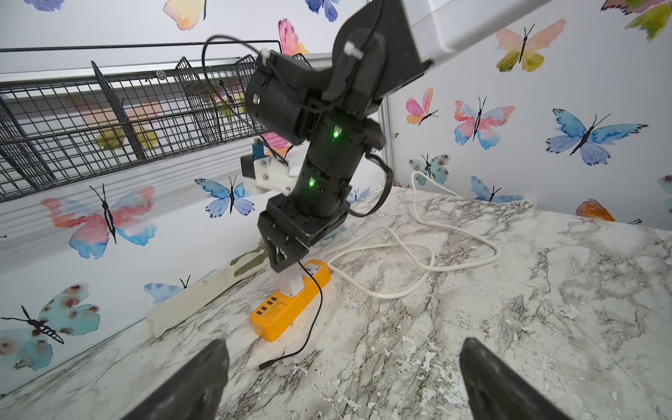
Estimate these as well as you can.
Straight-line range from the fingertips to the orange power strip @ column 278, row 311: 0.31 metres.
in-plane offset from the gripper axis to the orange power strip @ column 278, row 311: Left 0.10 metres; down 0.21 metres.
